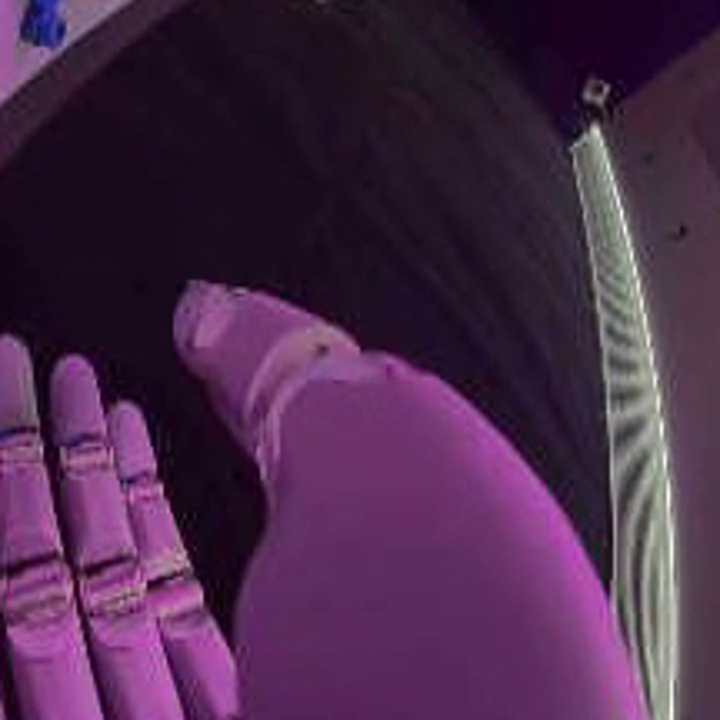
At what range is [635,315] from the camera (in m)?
2.086

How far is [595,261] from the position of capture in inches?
94.54

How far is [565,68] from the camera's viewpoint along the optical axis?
246.4 centimetres

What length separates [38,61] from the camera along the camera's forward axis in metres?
0.218

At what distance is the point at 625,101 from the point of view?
2.480 metres

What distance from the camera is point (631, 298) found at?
2.132 meters

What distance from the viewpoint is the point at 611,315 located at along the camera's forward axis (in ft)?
7.246
